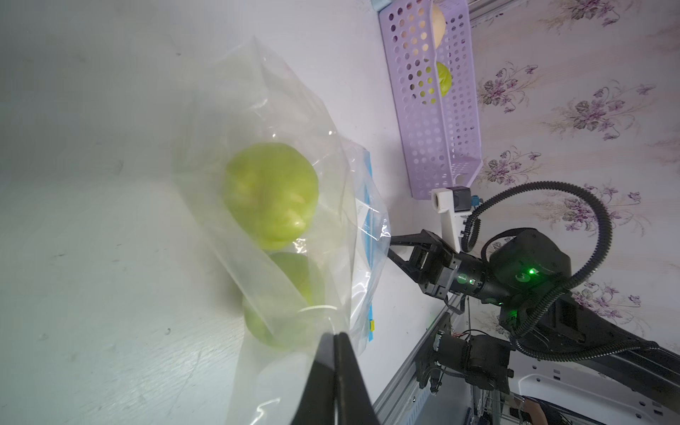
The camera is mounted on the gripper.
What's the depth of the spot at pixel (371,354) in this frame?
Close to 373 millimetres.
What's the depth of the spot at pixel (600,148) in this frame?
Close to 573 millimetres.
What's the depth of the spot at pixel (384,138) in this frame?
Close to 405 millimetres.
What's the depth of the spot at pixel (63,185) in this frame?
Close to 137 millimetres.
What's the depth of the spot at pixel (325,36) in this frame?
Close to 300 millimetres.
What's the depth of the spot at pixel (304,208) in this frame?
Close to 177 millimetres.
